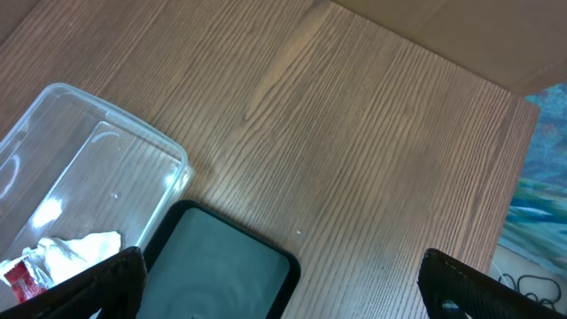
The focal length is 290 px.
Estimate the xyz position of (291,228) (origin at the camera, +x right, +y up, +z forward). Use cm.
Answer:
(1.5, -9.9, 40.5)

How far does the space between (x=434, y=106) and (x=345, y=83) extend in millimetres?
147

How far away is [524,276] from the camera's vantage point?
2.808 feet

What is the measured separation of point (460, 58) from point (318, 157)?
289 mm

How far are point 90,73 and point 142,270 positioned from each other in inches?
17.68

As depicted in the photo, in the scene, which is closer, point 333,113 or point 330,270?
point 330,270

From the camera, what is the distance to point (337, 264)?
0.40m

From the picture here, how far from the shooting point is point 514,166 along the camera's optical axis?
443mm

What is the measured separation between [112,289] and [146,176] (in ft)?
1.18

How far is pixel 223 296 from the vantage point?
0.38 m

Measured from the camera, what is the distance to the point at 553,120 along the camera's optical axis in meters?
0.46

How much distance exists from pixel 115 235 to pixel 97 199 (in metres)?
0.06

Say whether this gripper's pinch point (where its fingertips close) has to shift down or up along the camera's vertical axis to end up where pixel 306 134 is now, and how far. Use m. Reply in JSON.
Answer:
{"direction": "up", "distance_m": 0.071}

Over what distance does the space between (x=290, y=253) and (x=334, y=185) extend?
0.379 feet

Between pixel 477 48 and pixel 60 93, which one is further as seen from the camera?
pixel 477 48

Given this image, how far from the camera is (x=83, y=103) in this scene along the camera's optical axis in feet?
1.35

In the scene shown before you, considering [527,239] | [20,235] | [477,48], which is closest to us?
[20,235]

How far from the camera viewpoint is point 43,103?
376 millimetres

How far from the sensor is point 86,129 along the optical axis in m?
0.41

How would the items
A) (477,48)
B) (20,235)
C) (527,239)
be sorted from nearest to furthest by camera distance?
(20,235) < (477,48) < (527,239)

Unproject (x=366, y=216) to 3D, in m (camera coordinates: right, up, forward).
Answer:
(0.123, -0.084, 0.415)

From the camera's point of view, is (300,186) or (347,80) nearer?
(300,186)

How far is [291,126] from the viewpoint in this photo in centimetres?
43.6

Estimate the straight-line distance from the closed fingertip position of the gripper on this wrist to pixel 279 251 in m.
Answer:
0.32

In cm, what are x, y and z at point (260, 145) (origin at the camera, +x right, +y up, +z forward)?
(-3.1, 1.8, 42.7)

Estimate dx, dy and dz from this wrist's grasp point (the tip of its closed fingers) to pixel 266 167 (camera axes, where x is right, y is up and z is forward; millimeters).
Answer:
(-21, 21, 326)

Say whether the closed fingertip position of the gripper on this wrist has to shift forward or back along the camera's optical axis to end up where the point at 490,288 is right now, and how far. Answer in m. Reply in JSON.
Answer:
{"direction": "back", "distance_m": 0.029}
